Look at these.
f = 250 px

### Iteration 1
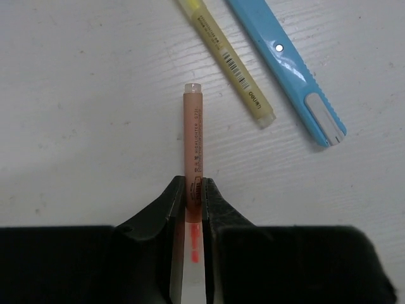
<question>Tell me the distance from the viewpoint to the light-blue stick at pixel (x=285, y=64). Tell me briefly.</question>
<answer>14.8 cm or so.</answer>

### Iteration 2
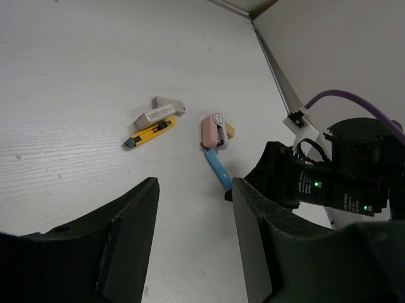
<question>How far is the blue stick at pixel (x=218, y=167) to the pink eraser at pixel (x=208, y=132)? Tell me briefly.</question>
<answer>Best guess: 6.1 cm.</answer>
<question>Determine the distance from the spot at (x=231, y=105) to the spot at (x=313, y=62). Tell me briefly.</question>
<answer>About 35.8 cm, straight-line.</answer>
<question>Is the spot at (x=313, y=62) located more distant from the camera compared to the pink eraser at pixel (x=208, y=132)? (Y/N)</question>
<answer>Y.</answer>
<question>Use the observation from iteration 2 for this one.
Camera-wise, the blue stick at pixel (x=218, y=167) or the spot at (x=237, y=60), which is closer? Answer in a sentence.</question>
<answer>The blue stick at pixel (x=218, y=167) is closer.</answer>
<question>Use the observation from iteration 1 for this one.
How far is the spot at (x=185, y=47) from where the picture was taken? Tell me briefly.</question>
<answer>Roughly 15.7 cm.</answer>
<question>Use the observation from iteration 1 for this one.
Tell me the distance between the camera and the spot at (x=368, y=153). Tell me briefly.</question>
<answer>Somewhere near 16.0 cm.</answer>
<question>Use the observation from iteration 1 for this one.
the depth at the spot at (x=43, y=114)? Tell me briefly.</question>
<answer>15.8 cm.</answer>
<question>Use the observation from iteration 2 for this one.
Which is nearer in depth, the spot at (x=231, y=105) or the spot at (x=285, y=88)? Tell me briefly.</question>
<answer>Closer: the spot at (x=231, y=105)</answer>
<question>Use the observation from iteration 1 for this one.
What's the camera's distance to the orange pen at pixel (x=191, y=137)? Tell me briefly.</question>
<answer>Roughly 14.0 cm from the viewpoint.</answer>
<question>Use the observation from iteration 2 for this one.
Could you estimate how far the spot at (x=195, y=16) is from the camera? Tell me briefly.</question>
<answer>Roughly 54.5 cm from the viewpoint.</answer>
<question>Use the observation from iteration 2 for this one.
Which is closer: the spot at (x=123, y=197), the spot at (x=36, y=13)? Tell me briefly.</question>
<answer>The spot at (x=123, y=197).</answer>
